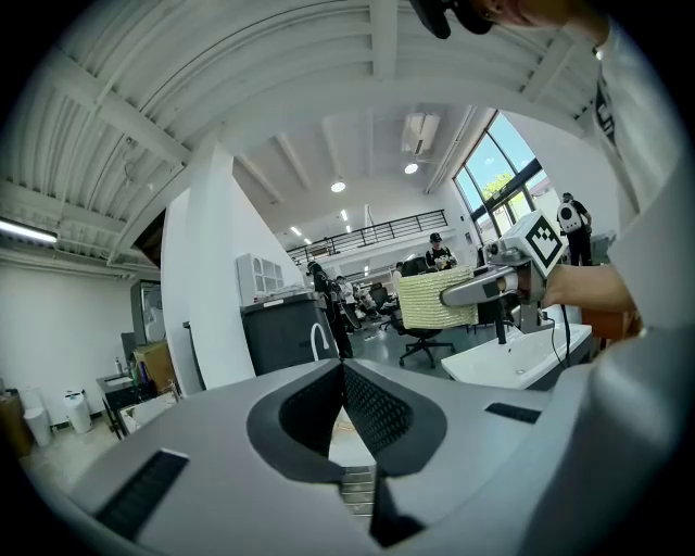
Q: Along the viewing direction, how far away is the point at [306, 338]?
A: The camera is 96.0 cm from the point at [306, 338].
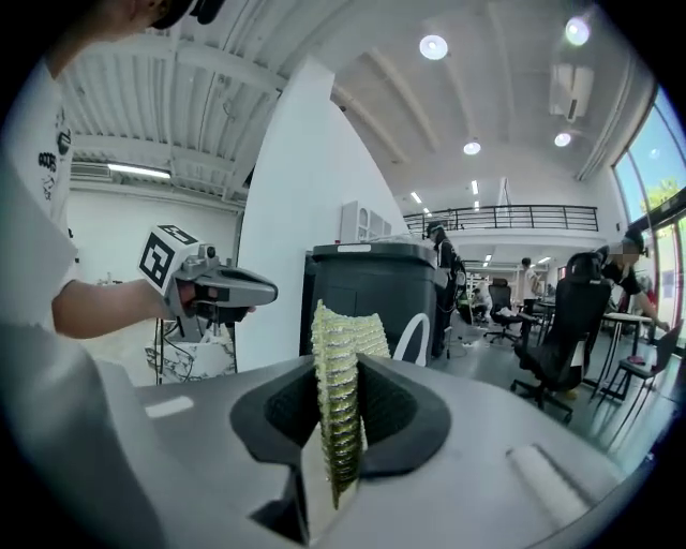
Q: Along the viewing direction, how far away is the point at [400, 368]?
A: The camera is 7.7 cm from the point at [400, 368].
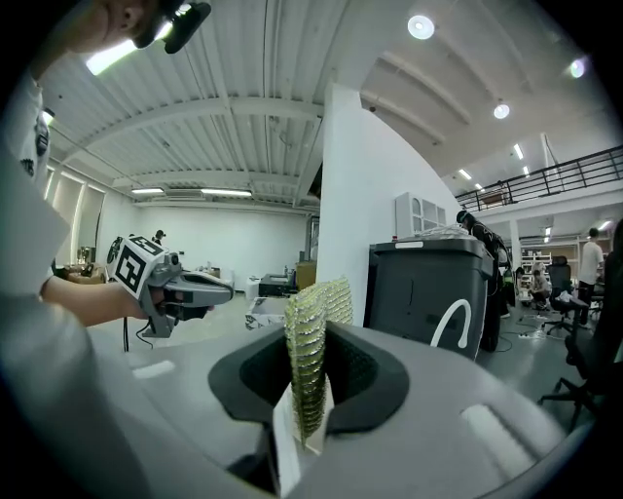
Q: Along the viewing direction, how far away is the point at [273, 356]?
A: The camera is 7.4 cm from the point at [273, 356].
